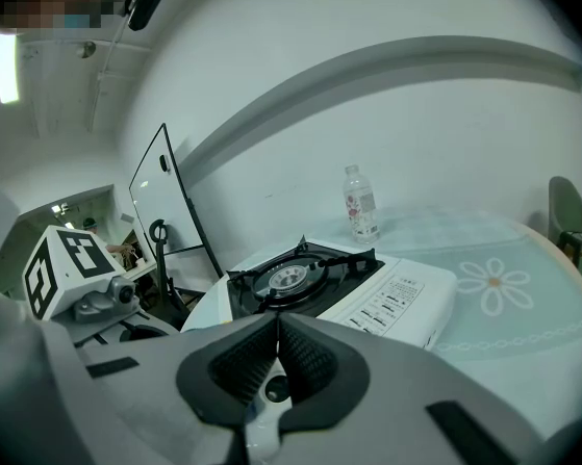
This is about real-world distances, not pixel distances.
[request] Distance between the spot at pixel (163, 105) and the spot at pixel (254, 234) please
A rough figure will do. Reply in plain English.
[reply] I get 1323 millimeters.
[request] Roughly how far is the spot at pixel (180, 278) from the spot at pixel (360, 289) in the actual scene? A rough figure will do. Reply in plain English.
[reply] Straight line: 2489 millimeters.
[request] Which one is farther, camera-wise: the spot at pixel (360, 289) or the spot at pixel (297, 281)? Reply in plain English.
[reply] The farther one is the spot at pixel (297, 281).
